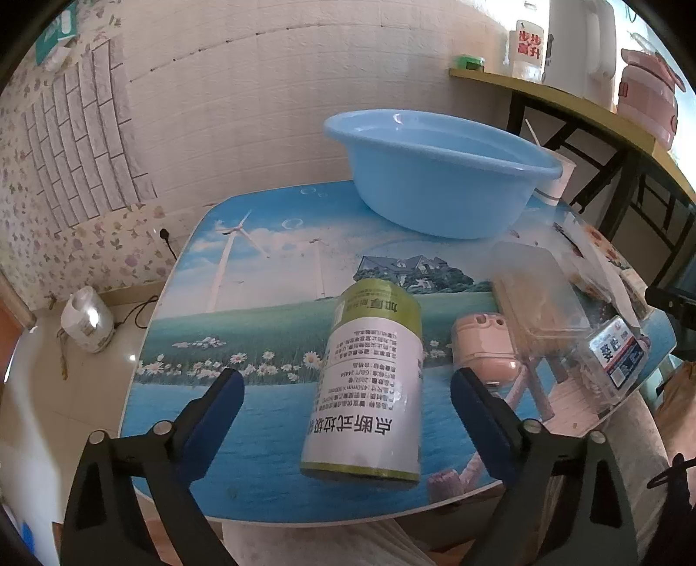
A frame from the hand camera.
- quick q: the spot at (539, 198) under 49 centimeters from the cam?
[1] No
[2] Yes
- 2
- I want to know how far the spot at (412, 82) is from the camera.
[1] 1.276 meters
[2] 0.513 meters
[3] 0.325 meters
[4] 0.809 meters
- 2
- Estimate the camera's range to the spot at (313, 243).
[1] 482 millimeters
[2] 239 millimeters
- 2
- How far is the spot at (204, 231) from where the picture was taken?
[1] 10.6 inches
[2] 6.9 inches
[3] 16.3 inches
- 1
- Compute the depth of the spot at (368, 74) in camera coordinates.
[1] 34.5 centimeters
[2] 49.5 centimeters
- 2
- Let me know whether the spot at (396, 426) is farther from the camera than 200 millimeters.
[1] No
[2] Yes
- 1
